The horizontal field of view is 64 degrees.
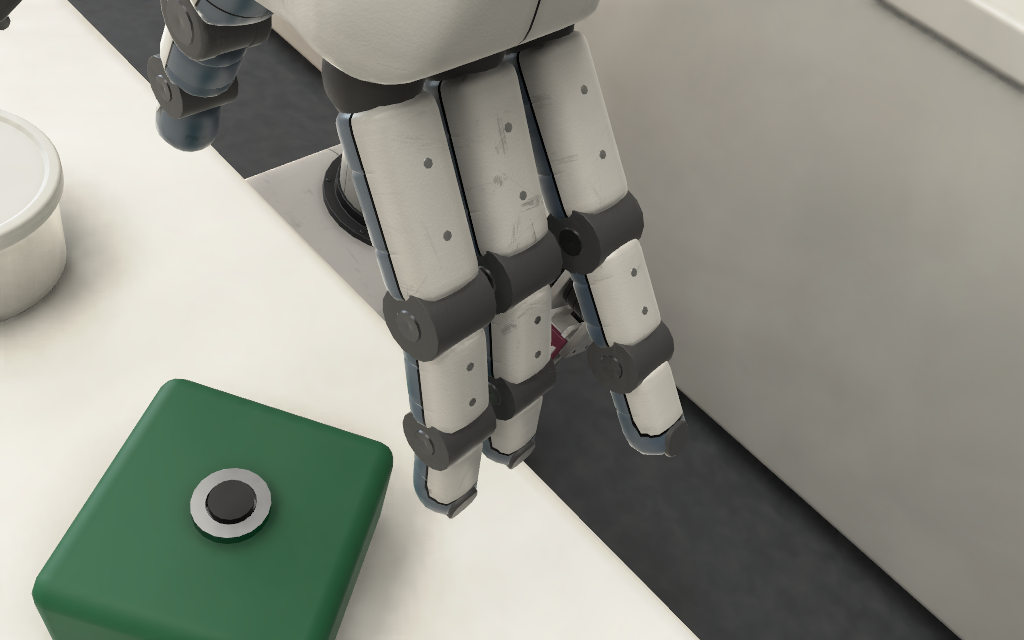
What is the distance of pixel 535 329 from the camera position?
0.636 ft

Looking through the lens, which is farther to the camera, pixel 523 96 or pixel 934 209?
pixel 934 209

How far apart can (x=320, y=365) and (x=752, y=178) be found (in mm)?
995

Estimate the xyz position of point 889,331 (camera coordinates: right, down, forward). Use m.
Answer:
(0.561, 0.017, 1.217)

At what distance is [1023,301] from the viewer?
106.6 centimetres

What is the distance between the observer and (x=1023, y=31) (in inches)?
36.60

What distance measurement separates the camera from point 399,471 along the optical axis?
15.58 inches

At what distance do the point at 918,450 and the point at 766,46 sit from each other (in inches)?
25.92

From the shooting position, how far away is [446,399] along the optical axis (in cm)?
17.9

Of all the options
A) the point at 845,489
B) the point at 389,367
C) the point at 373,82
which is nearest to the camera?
the point at 373,82

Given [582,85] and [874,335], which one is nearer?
[582,85]

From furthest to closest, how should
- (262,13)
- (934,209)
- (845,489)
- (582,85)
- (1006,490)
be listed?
(845,489) > (1006,490) > (934,209) > (262,13) > (582,85)

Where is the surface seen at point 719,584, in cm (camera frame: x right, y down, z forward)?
(35.5, 45.2, 139.8)

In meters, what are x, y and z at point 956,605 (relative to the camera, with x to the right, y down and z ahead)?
(0.731, 0.470, 1.346)

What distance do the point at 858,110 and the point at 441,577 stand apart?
0.98 metres

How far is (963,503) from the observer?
125.5 cm

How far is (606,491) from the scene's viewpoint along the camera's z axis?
1464mm

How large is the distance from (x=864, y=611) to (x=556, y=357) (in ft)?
2.49

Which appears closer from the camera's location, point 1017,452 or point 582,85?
point 582,85

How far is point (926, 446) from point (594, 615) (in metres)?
1.07

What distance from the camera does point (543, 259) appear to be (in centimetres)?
18.6

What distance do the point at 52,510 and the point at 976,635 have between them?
145.2 centimetres

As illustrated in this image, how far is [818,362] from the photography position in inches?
52.29
